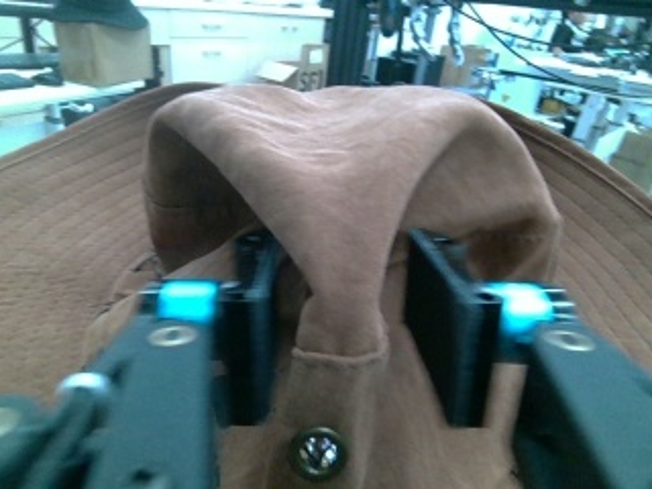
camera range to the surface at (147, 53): 148 cm.
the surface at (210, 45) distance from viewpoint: 284 cm.
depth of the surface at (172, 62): 269 cm.
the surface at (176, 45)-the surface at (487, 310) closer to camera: The surface at (487, 310).
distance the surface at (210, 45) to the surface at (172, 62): 31 cm.
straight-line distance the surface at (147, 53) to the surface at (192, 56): 142 cm.
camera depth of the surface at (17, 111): 112 cm.
